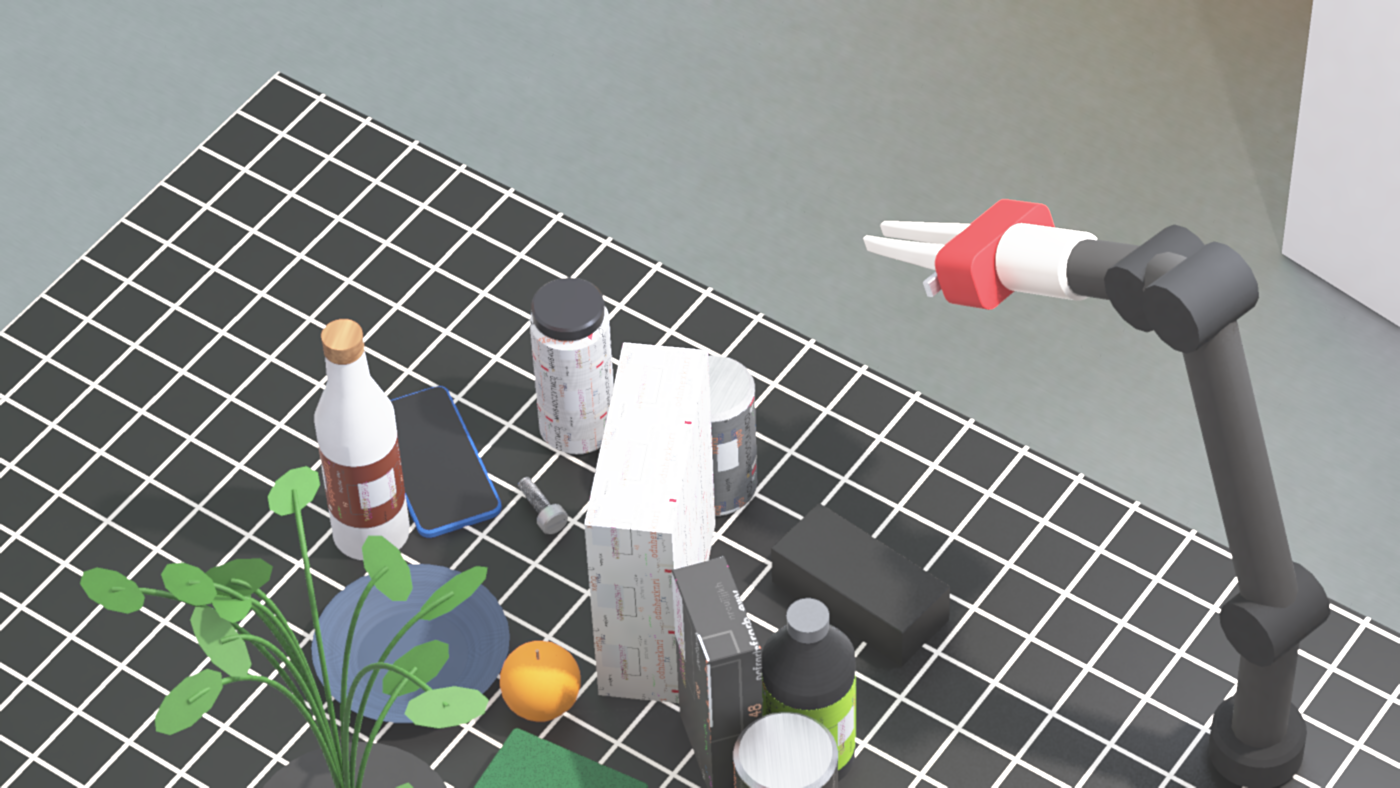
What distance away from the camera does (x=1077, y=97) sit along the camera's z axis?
4.493m

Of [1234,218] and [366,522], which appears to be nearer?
[366,522]

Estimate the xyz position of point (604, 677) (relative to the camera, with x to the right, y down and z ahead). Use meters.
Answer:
(-0.071, 0.212, 2.915)

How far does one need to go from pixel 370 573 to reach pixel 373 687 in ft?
1.339

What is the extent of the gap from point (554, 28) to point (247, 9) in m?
0.368

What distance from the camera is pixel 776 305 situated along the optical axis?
429.8cm

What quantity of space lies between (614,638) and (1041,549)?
14.12 inches

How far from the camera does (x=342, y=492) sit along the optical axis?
9.724ft

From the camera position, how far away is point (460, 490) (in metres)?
3.056

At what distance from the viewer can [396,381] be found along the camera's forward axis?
3.142 m

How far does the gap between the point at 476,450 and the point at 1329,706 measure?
0.695m

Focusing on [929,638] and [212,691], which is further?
[929,638]

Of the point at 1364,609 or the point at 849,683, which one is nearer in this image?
the point at 849,683

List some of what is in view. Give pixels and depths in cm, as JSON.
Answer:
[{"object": "bolt", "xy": [546, 511], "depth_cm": 302.1}, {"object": "box", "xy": [648, 515], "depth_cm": 277.9}]

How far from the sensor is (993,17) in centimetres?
458.2

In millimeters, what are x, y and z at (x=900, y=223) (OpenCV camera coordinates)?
(149, -126, 2896)

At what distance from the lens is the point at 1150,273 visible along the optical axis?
8.736 ft

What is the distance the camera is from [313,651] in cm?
294.1
